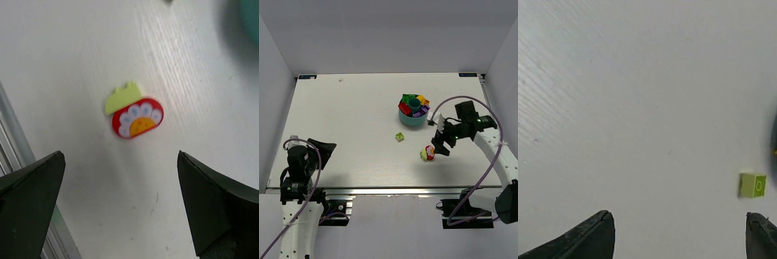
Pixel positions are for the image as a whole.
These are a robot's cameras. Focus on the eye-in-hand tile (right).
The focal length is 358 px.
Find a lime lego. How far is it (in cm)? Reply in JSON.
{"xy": [752, 184], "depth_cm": 47.0}
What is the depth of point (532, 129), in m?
0.259
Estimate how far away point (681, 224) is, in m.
0.402
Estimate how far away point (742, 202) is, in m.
0.495
